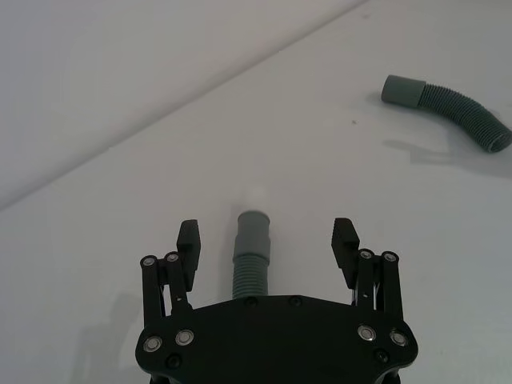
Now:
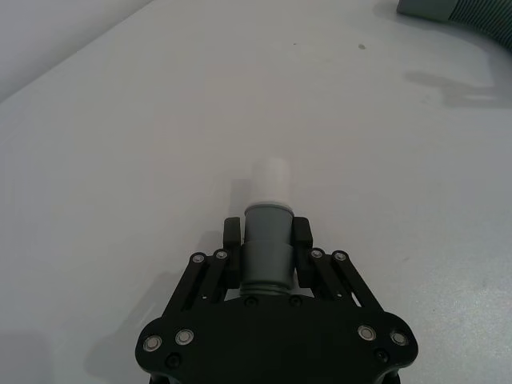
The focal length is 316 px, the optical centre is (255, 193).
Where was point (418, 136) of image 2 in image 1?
[385, 181]
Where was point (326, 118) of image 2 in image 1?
[320, 166]
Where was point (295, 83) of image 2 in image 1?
[302, 143]
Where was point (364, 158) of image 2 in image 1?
[344, 192]
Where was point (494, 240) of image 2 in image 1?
[433, 251]
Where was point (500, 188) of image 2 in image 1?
[444, 219]
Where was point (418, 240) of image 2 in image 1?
[376, 245]
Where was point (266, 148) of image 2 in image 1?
[277, 182]
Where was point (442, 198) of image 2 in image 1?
[398, 221]
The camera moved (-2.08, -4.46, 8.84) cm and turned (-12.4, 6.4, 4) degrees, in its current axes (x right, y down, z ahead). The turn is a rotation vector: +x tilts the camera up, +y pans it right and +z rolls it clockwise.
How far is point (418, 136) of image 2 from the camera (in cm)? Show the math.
Same point in image 1: (385, 181)
Lens distortion: small
With the camera's turn undone = (385, 181) rotated by (12.4, -6.4, -4) degrees = (345, 105)
Shift in x = 345 - 418 = -73 px
Pixels from centre = 345 - 255 = 90 px
Depth = (focal length * move right - pixels from centre * move ahead) / shift = (316 * (-2.08) - 90 * 8.84) / (-73) = (-657.28 - 795.6) / (-73) = -1452.88 / (-73) = 19.9 cm
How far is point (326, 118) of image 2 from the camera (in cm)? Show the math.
Same point in image 1: (320, 166)
Lens distortion: small
With the camera's turn undone = (320, 166) rotated by (12.4, -6.4, -4) degrees = (281, 92)
Shift in x = 281 - 326 = -45 px
Pixels from centre = 281 - 255 = 26 px
Depth = (focal length * move right - pixels from centre * move ahead) / shift = (316 * (-2.08) - 26 * 8.84) / (-45) = (-657.28 - 229.84) / (-45) = -887.12 / (-45) = 19.7 cm
